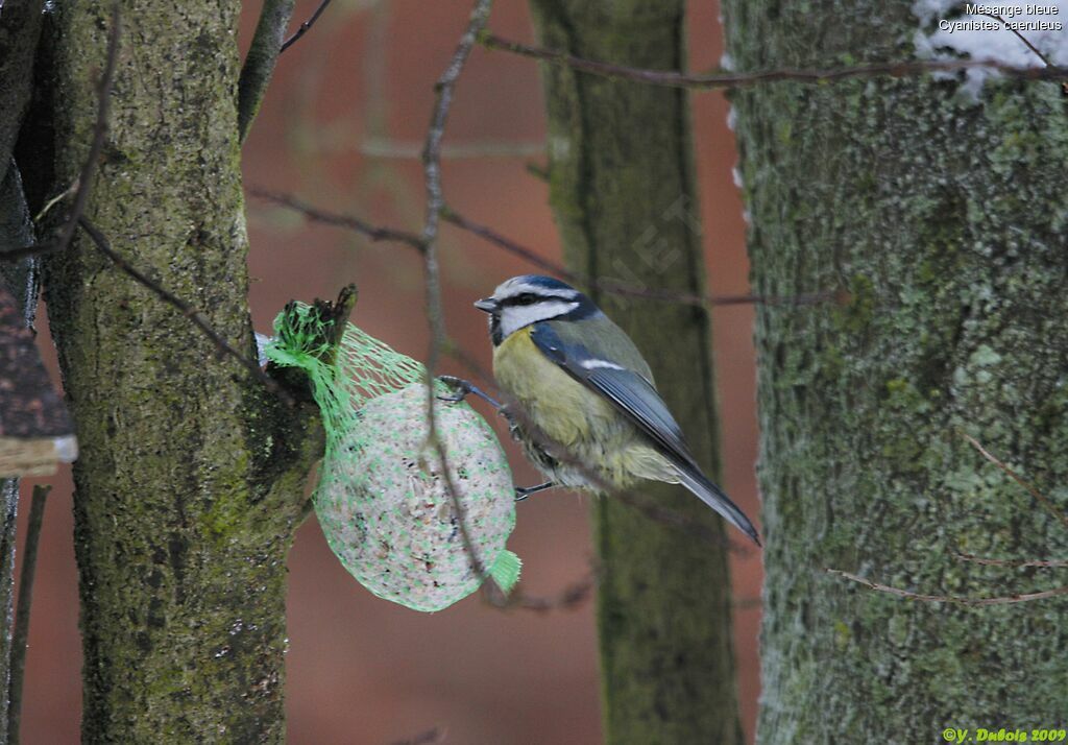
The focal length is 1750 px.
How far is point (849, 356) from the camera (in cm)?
53.4
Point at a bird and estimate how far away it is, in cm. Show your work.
Position in the image: (586, 397)
Opposite edges: (492, 294), (757, 544)
Apparent size = sqrt((757 - 492)^2 + (544 - 294)^2) = 364 px
True size: about 12.0 cm
Depth = focal length * true size / apparent size = 1750 * 12.0 / 364 = 57.7 cm
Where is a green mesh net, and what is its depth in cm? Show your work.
Position in the image: (398, 471)
Opposite edges: (300, 304), (469, 593)
Apparent size = sqrt((469 - 300)^2 + (593 - 304)^2) = 335 px
True size: about 9.3 cm
Depth = focal length * true size / apparent size = 1750 * 9.3 / 335 = 48.6 cm
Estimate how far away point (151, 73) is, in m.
0.439
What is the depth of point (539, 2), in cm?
65.4
